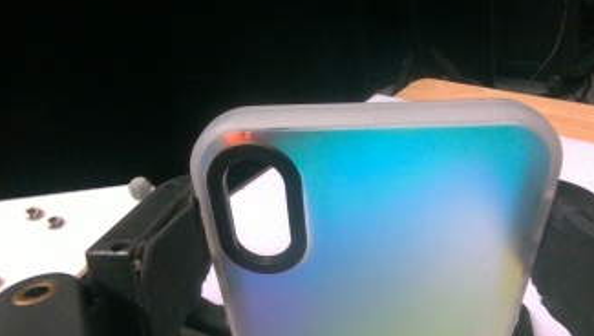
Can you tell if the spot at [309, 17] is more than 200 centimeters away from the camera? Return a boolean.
false
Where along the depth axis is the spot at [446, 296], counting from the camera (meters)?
0.088
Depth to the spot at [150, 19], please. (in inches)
36.3
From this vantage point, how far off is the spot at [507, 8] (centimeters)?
131.8
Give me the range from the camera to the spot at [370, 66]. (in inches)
60.7
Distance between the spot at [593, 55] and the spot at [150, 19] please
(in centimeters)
153.6
